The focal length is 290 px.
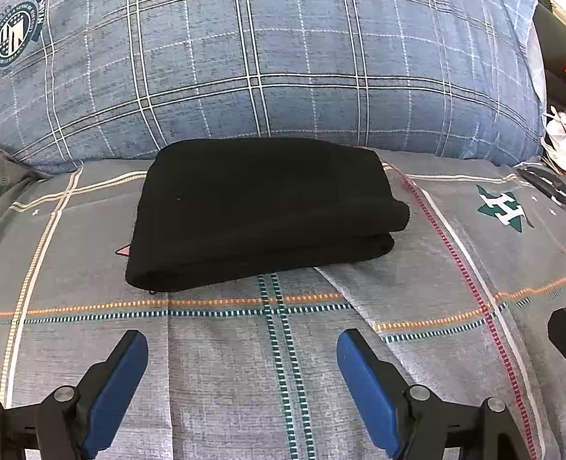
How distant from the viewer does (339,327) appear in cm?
19.4

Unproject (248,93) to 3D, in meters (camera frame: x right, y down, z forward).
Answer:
(-0.043, -0.190, 0.378)

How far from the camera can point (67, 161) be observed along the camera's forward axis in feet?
1.211

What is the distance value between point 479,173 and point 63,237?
572 mm

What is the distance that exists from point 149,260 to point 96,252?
4.41 inches

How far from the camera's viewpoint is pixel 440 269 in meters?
0.232

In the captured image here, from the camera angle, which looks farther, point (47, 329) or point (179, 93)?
point (179, 93)

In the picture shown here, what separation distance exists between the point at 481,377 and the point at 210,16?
49.5cm

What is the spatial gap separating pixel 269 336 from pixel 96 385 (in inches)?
5.29

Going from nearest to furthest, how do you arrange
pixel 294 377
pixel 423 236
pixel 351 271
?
pixel 294 377, pixel 351 271, pixel 423 236

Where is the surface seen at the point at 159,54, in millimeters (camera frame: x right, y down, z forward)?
(-161, -251, 333)

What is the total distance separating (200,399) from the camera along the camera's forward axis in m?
0.154

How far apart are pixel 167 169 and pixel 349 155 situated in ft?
0.528

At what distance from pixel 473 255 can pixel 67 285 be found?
15.19 inches

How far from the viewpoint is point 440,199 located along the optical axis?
1.014ft

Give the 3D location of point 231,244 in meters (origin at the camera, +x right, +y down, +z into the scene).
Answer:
(-0.032, 0.009, 0.181)

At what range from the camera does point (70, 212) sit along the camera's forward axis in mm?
288

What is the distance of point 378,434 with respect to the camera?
6.8 cm

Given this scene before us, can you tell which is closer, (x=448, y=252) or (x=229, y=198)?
(x=229, y=198)

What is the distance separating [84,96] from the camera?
1.089 feet

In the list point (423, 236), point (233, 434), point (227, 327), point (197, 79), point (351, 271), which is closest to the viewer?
point (233, 434)

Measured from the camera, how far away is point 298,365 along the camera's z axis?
0.570 ft

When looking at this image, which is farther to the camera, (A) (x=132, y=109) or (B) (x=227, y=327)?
(A) (x=132, y=109)
